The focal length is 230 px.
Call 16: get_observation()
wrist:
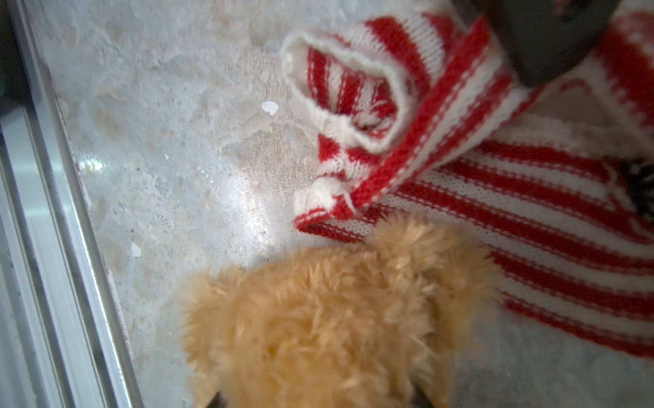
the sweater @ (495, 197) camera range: 100 millimetres
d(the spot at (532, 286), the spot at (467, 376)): 48 millimetres
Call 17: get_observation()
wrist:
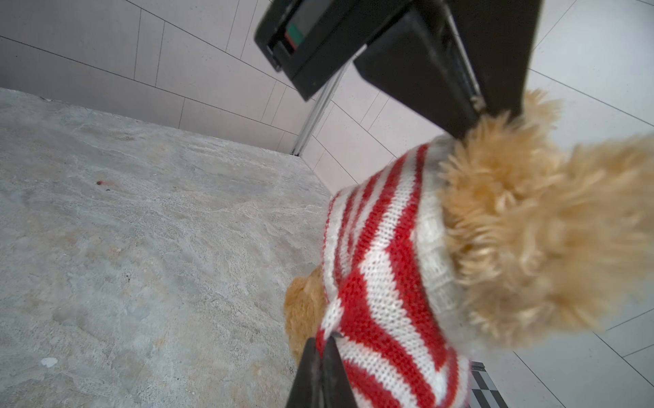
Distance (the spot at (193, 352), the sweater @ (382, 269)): 245 millimetres
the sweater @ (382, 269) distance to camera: 83 millimetres
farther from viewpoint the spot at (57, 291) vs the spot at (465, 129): The spot at (57, 291)
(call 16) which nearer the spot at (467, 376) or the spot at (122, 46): The spot at (467, 376)
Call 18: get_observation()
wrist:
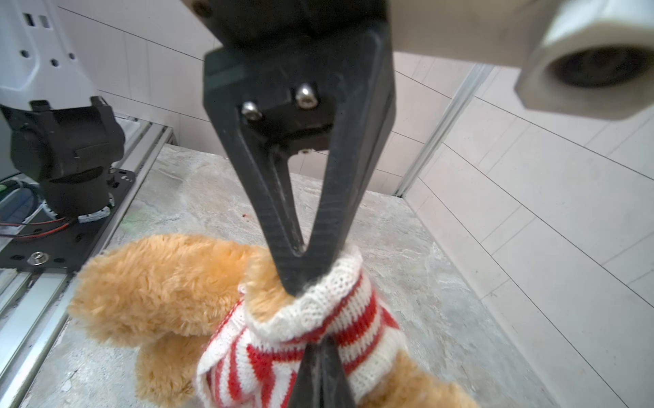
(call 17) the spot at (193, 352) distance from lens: 239 millimetres
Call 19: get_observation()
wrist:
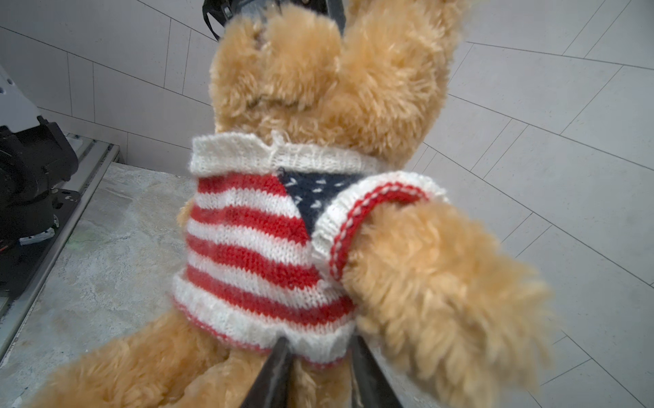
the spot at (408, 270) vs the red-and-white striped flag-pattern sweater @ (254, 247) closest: The spot at (408, 270)
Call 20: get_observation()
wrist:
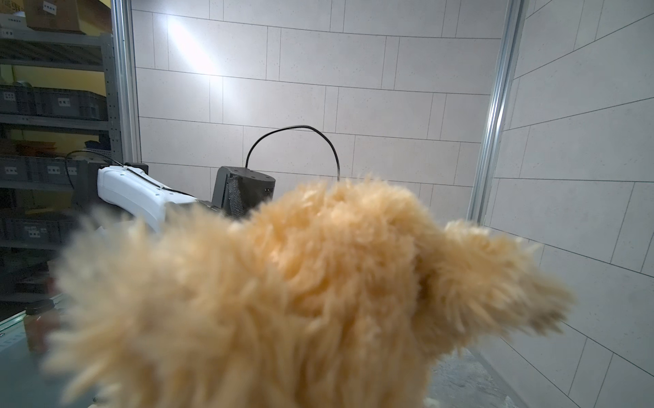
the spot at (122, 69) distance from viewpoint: 619 millimetres
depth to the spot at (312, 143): 694 millimetres
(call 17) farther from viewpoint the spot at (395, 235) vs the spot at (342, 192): The spot at (342, 192)
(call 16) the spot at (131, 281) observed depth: 137 millimetres
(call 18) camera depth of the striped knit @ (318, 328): 78 millimetres
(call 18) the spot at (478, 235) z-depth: 588 millimetres
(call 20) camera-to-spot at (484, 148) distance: 662 millimetres
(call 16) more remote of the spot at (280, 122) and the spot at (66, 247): The spot at (66, 247)
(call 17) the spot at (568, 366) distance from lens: 417 millimetres
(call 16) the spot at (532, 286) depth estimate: 100 millimetres
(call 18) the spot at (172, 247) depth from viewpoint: 139 millimetres
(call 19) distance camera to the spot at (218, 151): 99 millimetres
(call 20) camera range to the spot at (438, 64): 648 millimetres
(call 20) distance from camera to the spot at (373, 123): 683 millimetres
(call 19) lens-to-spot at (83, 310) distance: 293 millimetres
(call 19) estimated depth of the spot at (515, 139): 510 millimetres
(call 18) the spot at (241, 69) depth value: 76 millimetres
